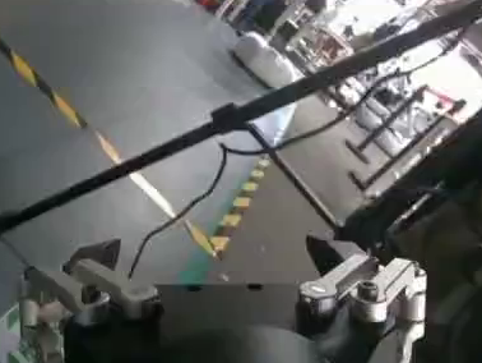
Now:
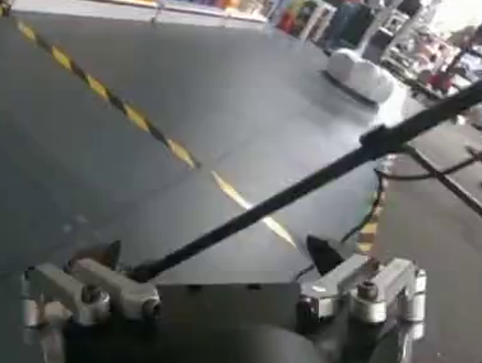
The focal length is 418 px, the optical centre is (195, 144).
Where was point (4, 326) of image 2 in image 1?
out of view
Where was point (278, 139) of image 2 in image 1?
[172, 111]
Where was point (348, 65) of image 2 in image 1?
[254, 49]
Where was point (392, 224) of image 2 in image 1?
[264, 200]
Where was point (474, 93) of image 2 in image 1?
[313, 86]
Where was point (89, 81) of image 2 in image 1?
out of view
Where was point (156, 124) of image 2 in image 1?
[43, 77]
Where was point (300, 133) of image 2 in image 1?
[195, 107]
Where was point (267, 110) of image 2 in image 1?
[167, 81]
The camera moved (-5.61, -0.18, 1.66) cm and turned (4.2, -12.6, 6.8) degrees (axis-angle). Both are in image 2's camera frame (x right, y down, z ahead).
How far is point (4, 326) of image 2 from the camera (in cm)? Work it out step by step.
Same point in image 1: out of view, so can't triangulate
Depth: about 53.4 cm
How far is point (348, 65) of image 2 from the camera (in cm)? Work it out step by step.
Same point in image 1: (254, 49)
Lens distortion: small
With the camera's turn undone = (254, 49) rotated by (-4.2, 12.6, -6.8) degrees = (340, 64)
Shift in x = 340 - 348 = -8 px, too small to triangulate
Depth: about 291.4 cm
